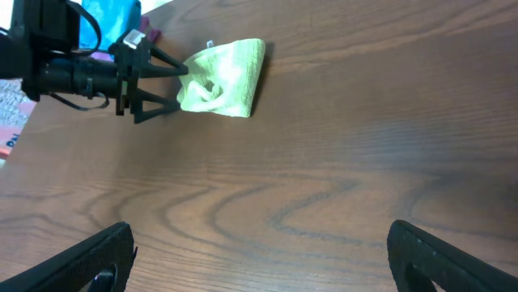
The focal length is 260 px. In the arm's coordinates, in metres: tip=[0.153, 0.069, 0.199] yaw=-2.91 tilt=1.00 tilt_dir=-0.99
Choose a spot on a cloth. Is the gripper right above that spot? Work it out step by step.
Cloth: pixel (220, 80)
Spot straight below the gripper: (355, 267)
Offset right in the picture ≈ -0.166 m
Offset up in the picture ≈ 0.280 m
Picture right, in the arm's axes = (cos(yaw), sin(yaw)) = (cos(-2.91), sin(-2.91)) = (-0.973, -0.230)
Picture up, in the arm's axes = (-sin(yaw), cos(yaw)) = (0.230, -0.973)
Move = offset right × picture right + offset up × picture up = -0.166 × (-0.973, -0.230) + 0.280 × (0.230, -0.973) = (0.226, -0.234) m
Goal = tip + move = (0.153, 0.069) + (0.226, -0.234) = (0.379, -0.165) m
Distance to move = √(0.226² + (-0.234)²) = 0.325 m
Lined up (within 0.02 m)? 0.325 ≥ 0.02, so no
